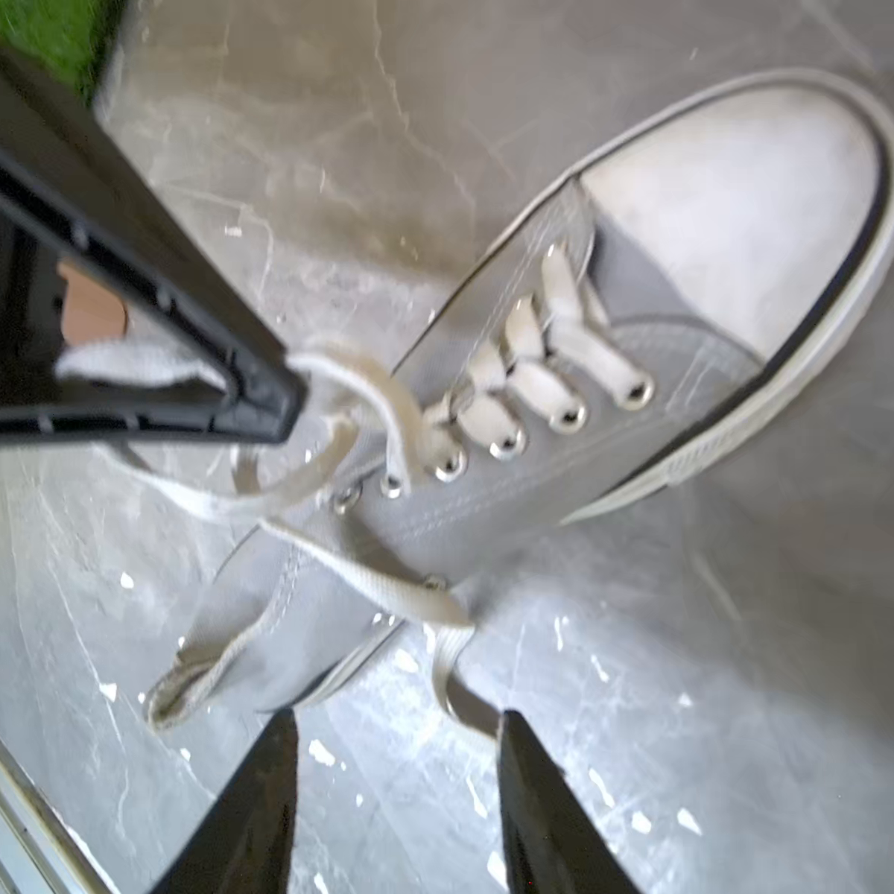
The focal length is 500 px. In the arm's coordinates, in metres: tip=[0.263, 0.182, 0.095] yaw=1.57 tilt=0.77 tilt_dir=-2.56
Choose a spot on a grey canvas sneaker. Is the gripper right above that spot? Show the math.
Grey canvas sneaker: at (678, 284)
Going straight down, the gripper lands at: (513, 645)
Error right in the picture ≈ 0.055 m
Error up in the picture ≈ 0.092 m
Picture right, in the arm's axes = (cos(yaw), sin(yaw)) = (cos(1.57), sin(1.57)) = (0.001, 1.000)
Picture up, in the arm's axes = (-sin(yaw), cos(yaw)) = (-1.000, 0.001)
Move = error right × picture right + error up × picture up = 0.055 × (0.001, 1.000) + 0.092 × (-1.000, 0.001) = (-0.092, 0.055) m
New position = tip + move = (0.263, 0.182) + (-0.092, 0.055) = (0.171, 0.237) m
Distance to move = √((-0.092)² + 0.055²) = 0.107 m
Lined up (within 0.02 m)? 0.107 ≥ 0.02, so no
